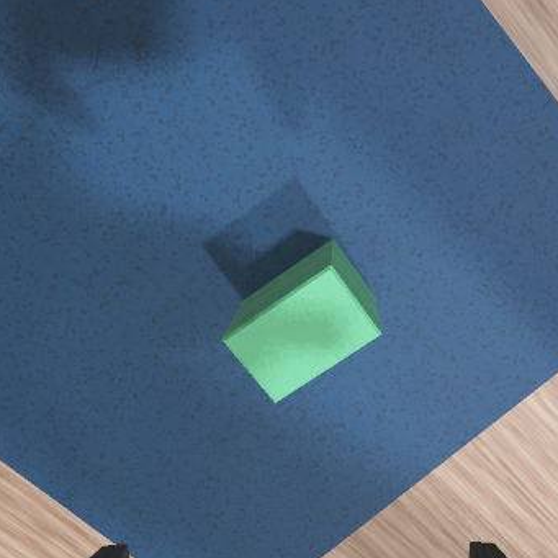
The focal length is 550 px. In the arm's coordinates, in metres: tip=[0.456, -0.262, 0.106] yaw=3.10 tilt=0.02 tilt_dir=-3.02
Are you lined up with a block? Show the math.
Block: pixel (303, 321)
Going straight down, the gripper lands at: (319, 361)
Error right in the picture ≈ -0.005 m
Error up in the picture ≈ 0.015 m
Picture right, in the arm's axes = (cos(yaw), sin(yaw)) = (cos(3.10), sin(3.10)) = (-0.999, 0.042)
Picture up, in the arm's axes = (-sin(yaw), cos(yaw)) = (-0.042, -0.999)
Move = error right × picture right + error up × picture up = -0.005 × (-0.999, 0.042) + 0.015 × (-0.042, -0.999) = (0.004, -0.015) m
Goal = tip + move = (0.456, -0.262) + (0.004, -0.015) = (0.460, -0.277) m
Distance to move = √(0.004² + (-0.015)²) = 0.016 m
Lined up (within 0.02 m)? 0.016 < 0.02, so yes
